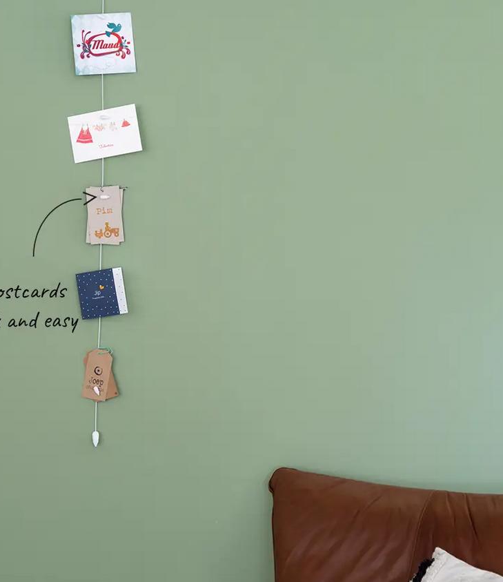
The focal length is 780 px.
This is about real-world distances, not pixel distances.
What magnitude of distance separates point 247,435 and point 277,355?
0.71ft

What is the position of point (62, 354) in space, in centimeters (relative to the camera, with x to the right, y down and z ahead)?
(-48, 16, 198)

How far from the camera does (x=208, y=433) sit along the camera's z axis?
2.01 meters

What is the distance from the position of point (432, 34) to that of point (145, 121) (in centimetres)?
77

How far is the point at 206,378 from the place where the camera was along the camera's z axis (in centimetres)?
200

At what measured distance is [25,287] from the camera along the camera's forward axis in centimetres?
197

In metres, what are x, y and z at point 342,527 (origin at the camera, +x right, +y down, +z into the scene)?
(0.21, 0.54, 1.84)

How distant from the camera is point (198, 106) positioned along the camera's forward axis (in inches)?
77.5

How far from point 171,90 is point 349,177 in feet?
1.67

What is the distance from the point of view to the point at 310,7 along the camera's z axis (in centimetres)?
197

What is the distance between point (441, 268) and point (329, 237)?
0.29 metres

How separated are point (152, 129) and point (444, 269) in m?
0.83

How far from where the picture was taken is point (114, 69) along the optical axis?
6.34ft

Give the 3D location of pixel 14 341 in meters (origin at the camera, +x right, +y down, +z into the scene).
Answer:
(-0.61, 0.13, 1.97)

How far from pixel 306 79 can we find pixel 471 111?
0.43 meters

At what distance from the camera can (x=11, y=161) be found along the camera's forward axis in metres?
1.95

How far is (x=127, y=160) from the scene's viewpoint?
1965mm

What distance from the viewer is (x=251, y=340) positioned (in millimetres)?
2005
